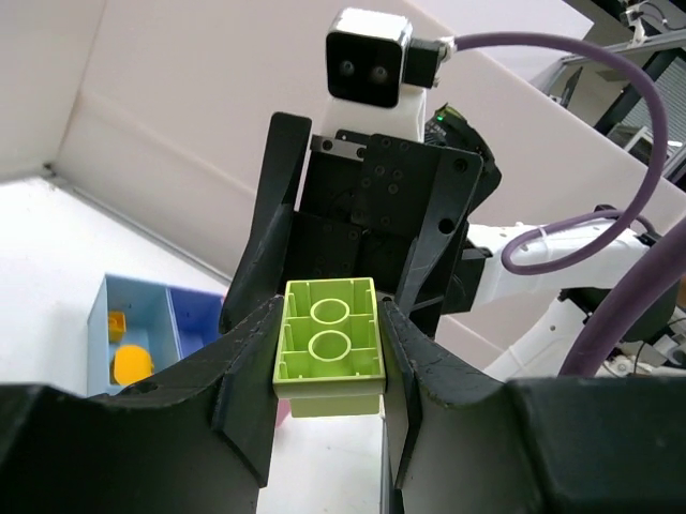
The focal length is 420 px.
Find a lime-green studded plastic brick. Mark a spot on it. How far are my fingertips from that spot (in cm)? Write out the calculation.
Where the fingertips would meet: pixel (329, 308), depth ~ 14.9 cm
Lime-green studded plastic brick: pixel (329, 374), depth ~ 12.0 cm
Forward = object depth - fingertip depth = 12.0 - 14.9 = -2.9 cm
Right of the fingertips ~ 0.1 cm
Down from the fingertips ~ 1.6 cm
Straight-line distance = sqrt(forward**2 + right**2 + down**2) = sqrt((-2.9)**2 + 0.1**2 + 1.6**2) = 3.3 cm
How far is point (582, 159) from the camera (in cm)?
67.6
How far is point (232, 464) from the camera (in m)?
0.083
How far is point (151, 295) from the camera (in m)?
0.533
